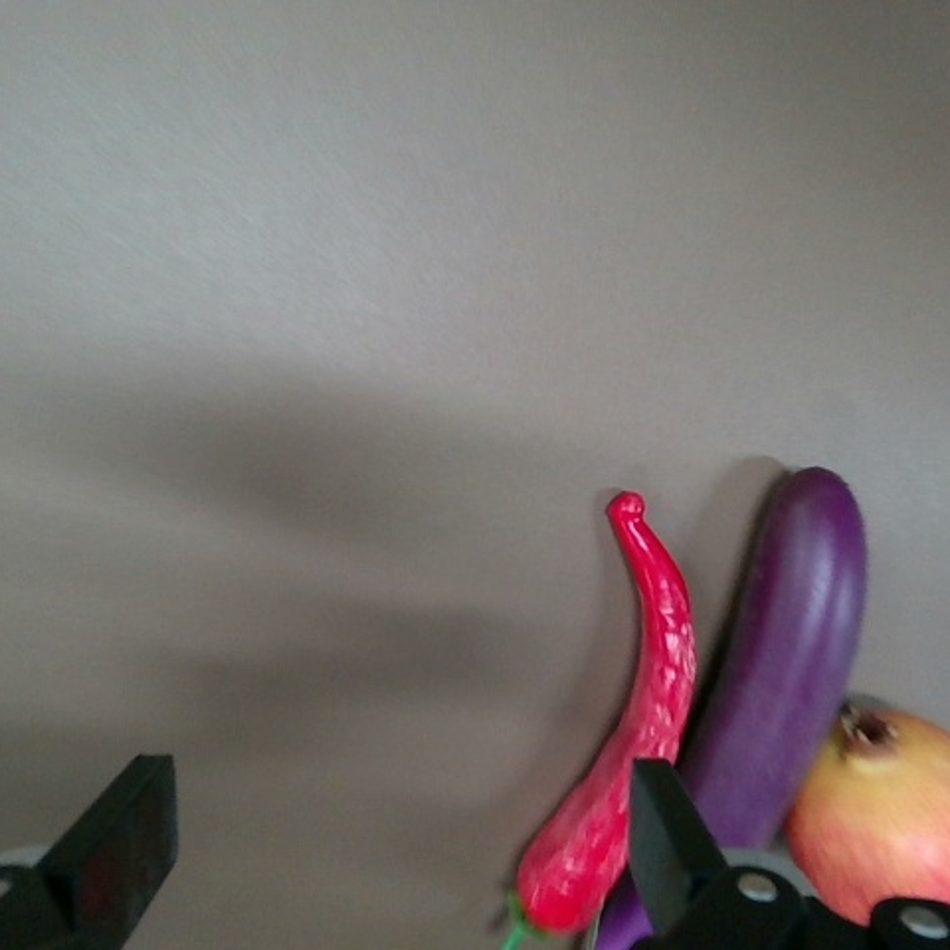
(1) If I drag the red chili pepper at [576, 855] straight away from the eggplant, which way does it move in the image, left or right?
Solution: left
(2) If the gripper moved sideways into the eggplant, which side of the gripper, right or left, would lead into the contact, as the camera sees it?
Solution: right
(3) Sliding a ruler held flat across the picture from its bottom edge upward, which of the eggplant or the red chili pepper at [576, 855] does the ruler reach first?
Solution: the red chili pepper
